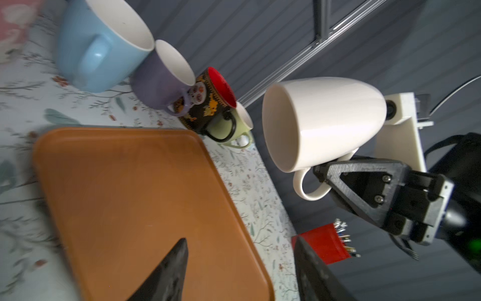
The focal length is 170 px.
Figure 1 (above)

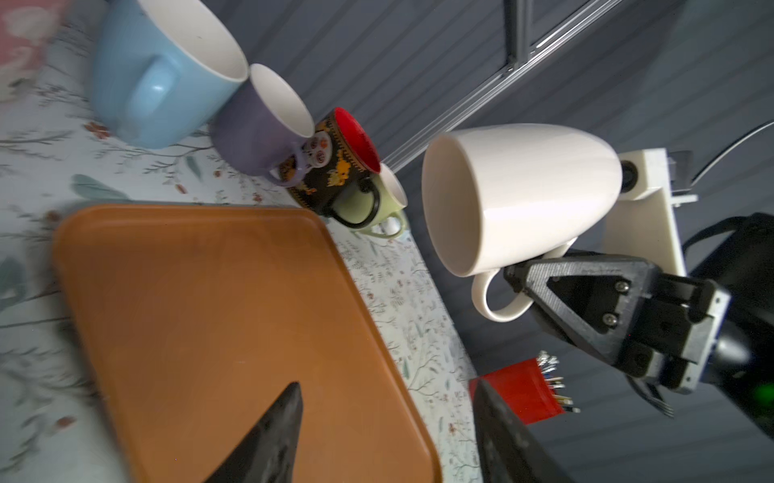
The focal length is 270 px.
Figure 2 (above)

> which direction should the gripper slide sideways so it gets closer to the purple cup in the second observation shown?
left
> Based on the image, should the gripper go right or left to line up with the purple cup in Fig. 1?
left
